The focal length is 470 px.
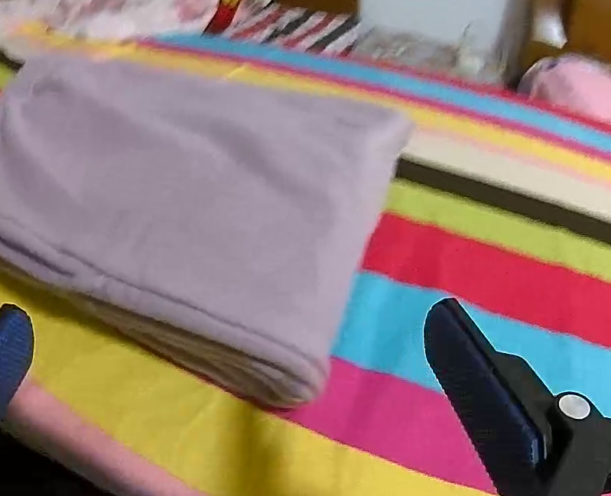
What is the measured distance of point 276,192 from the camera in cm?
25.7

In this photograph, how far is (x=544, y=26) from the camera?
1256 mm

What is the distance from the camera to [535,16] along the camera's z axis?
126.2 cm

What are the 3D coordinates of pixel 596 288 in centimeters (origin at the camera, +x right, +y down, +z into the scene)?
(20.1, 3.5, 28.2)

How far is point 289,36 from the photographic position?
4.303ft

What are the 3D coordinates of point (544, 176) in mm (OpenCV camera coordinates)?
(224, -58, 397)

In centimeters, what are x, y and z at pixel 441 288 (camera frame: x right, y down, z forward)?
(8.1, 2.5, 27.3)

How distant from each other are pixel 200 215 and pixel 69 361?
9.8 centimetres

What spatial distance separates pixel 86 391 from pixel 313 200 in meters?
0.150

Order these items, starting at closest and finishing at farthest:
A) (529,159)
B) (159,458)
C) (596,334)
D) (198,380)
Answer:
(159,458) → (198,380) → (596,334) → (529,159)

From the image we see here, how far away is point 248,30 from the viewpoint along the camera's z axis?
4.340 ft

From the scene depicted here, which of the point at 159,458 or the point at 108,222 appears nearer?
the point at 159,458

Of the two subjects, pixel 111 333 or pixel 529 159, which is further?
pixel 529 159

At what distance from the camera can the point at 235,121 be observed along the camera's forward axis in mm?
306

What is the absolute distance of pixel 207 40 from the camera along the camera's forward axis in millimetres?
631

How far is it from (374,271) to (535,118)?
1.217 feet

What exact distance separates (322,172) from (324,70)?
33.4cm

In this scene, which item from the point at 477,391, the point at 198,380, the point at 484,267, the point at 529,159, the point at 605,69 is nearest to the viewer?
the point at 477,391

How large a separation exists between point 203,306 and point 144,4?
4.019 feet

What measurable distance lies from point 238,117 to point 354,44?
1.212m

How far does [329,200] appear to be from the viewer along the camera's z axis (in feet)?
0.838

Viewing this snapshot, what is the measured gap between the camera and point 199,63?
0.537 m

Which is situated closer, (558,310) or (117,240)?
(117,240)
